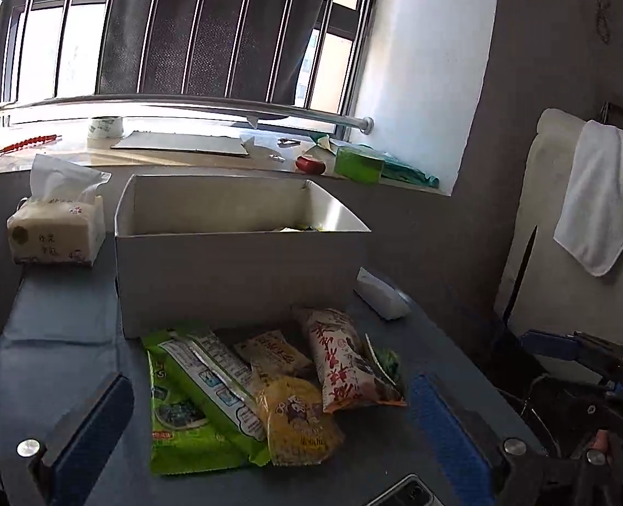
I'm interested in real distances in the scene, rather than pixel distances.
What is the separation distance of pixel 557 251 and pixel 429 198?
13.41 inches

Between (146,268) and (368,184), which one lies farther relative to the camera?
(368,184)

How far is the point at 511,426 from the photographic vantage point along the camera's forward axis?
31.3 cm

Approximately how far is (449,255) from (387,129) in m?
0.443

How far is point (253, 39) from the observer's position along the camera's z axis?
82.5cm

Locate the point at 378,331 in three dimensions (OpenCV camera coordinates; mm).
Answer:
(89, 102, 431)

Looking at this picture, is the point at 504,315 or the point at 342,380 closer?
the point at 342,380

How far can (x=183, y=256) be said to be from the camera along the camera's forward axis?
0.295 metres

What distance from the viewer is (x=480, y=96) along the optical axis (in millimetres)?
693

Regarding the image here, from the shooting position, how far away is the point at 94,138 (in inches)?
24.30

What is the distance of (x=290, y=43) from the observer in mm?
876

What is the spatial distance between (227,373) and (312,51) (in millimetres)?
987

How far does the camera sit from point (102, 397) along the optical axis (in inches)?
3.04

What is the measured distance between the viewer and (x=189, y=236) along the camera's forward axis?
288mm

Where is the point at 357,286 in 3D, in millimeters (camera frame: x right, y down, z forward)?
(70, 50, 502)

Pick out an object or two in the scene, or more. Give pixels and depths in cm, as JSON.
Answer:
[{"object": "big green pack", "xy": [193, 408], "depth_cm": 24.5}, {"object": "white box", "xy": [237, 276], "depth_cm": 33.4}, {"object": "yellow snack bag", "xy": [299, 418], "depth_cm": 24.4}]

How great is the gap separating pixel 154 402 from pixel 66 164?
38.6 centimetres

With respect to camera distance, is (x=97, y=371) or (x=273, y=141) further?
(x=273, y=141)
